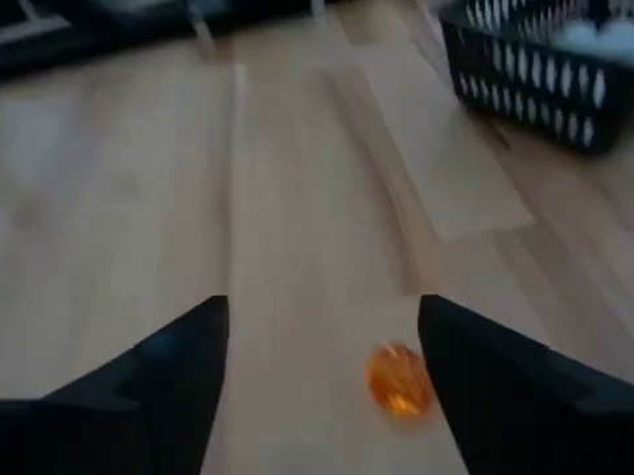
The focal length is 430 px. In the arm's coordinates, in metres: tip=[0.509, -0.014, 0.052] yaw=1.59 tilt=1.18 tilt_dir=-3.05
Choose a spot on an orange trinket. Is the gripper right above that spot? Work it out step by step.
Orange trinket: at (399, 378)
Going straight down, the gripper lands at: (344, 406)
Gap right in the picture ~ 0.020 m
Gap up in the picture ~ 0.009 m
Picture right, in the arm's axes = (cos(yaw), sin(yaw)) = (cos(1.59), sin(1.59)) = (-0.019, 1.000)
Picture up, in the arm's axes = (-sin(yaw), cos(yaw)) = (-1.000, -0.019)
Move = gap right * picture right + gap up * picture up = 0.020 * (-0.019, 1.000) + 0.009 * (-1.000, -0.019) = (-0.009, 0.020) m
New position = tip + move = (0.509, -0.014) + (-0.009, 0.020) = (0.500, 0.006) m
Distance to move = sqrt((-0.009)**2 + 0.020**2) = 0.022 m
Lined up (within 0.02 m)? 0.022 >= 0.02, so no
